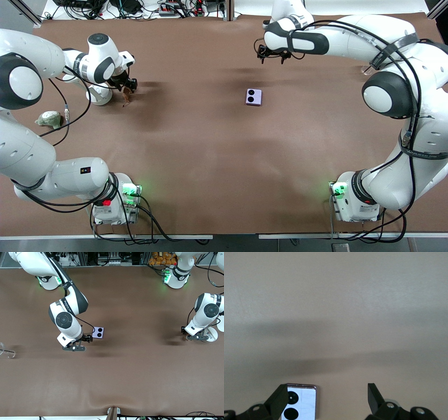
> Estimate the camera's range to the phone at pixel (302, 402).
Approximately 282 mm.
> How far is pixel (230, 394) away from pixel (428, 282)?
They're about 474 mm apart.
> Could you estimate how far pixel (428, 282) is from the camera?
Roughly 258 mm.
> Estimate how far from the lens pixel (338, 262) is.
251 mm or so.
> What distance is there between pixel (257, 300) and the phone at pixel (302, 402)?
approx 224 mm
